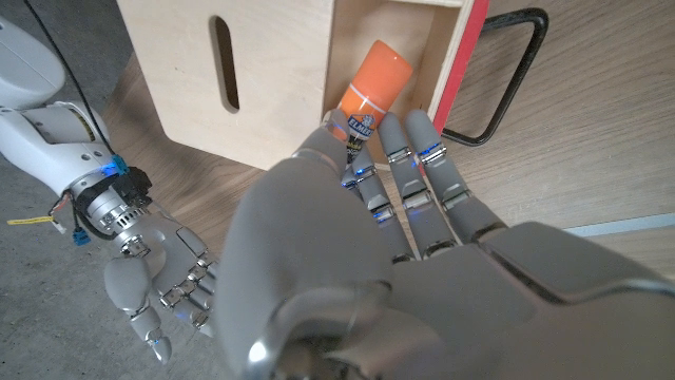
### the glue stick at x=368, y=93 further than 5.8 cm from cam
yep

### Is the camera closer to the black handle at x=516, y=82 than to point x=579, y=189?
yep

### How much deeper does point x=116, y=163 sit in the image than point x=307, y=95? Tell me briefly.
About 13.1 cm further away.

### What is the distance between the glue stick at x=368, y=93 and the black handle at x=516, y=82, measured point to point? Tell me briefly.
Close to 16.6 cm.

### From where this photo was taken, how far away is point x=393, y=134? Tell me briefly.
Its depth is about 13.5 cm.

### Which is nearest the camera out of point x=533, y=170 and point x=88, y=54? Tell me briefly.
Point x=533, y=170, I think.

